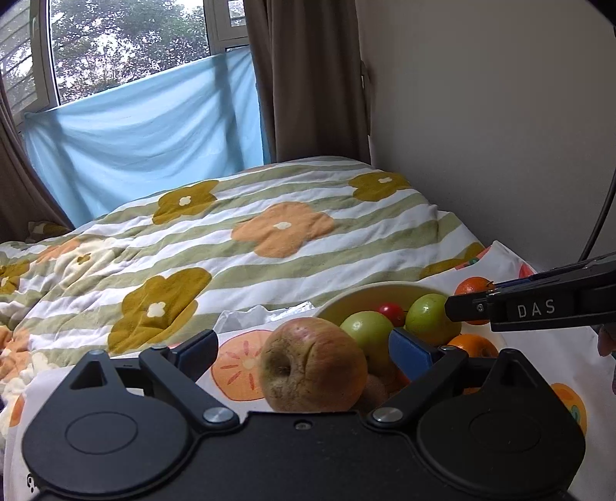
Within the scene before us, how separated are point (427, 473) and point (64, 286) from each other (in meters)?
1.062

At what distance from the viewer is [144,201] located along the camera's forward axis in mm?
1077

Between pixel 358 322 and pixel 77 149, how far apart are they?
5.307ft

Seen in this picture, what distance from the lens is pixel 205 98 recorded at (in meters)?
1.206

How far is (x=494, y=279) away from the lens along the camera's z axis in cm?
32.1

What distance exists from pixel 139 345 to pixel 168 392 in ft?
1.873

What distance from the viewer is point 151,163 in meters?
1.274

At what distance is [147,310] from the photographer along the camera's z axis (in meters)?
0.617

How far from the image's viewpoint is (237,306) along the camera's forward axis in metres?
0.585

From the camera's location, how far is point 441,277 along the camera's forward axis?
1.128ft

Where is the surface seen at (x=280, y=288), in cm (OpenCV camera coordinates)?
(-4.9, 4.6, 62.8)

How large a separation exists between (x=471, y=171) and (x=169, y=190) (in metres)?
1.192

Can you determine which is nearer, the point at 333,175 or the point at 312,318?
the point at 312,318

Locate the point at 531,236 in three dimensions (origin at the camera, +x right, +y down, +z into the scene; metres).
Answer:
(0.677, -0.091, 0.647)

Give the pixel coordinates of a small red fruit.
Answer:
[390, 312]

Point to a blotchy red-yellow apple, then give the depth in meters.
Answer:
(311, 366), 0.154 meters

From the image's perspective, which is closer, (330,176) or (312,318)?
(312,318)

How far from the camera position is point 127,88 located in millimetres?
1014

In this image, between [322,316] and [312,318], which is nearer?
[312,318]
